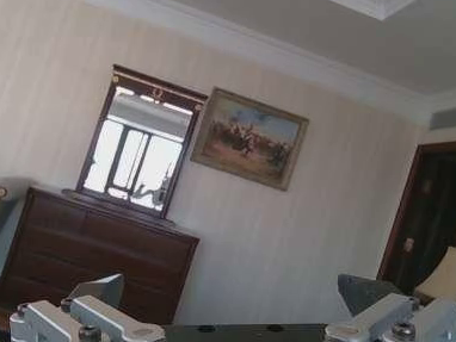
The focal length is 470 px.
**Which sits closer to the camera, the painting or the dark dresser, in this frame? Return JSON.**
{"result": "dark dresser"}

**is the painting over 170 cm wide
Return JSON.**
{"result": false}

